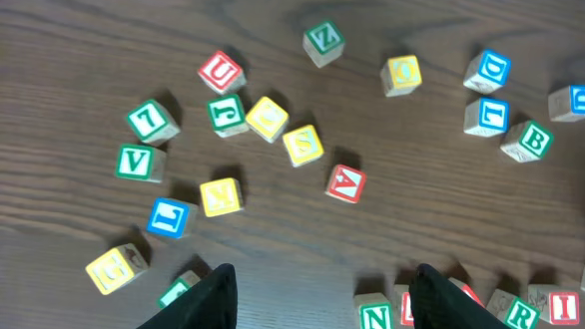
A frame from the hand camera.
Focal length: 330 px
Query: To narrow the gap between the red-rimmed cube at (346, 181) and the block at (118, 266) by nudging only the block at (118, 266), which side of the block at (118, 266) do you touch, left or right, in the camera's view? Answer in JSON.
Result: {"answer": "left"}
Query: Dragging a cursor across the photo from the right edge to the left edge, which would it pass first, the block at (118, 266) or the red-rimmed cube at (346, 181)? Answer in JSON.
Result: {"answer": "the red-rimmed cube"}
